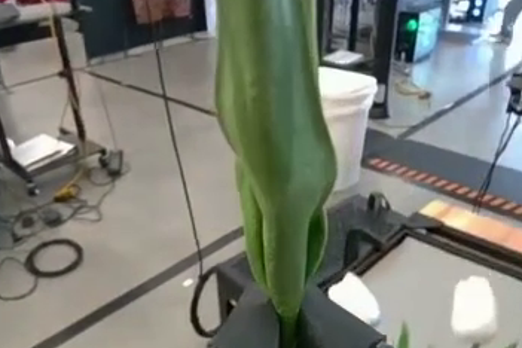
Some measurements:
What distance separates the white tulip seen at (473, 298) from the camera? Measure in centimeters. 33.2 centimeters, roughly.
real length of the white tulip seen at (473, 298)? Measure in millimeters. Estimated 46 millimeters.
